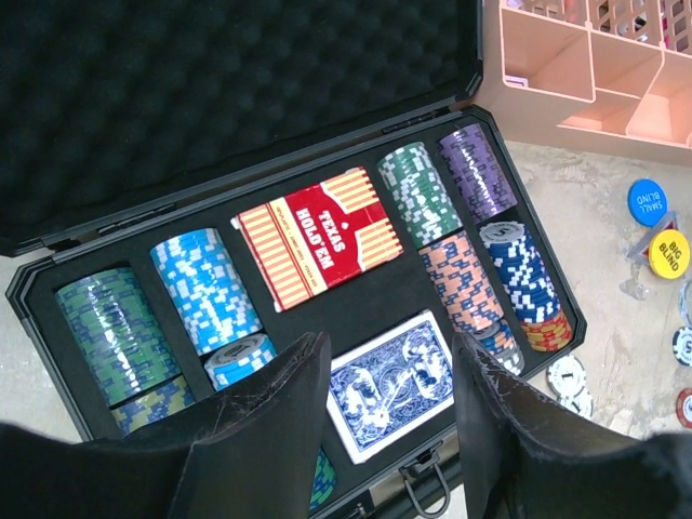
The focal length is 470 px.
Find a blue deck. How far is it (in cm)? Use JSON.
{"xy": [390, 381], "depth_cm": 30.3}
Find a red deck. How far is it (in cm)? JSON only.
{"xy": [319, 234], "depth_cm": 29.7}
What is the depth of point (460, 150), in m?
0.339
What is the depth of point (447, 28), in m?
0.339
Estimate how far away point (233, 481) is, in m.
0.067
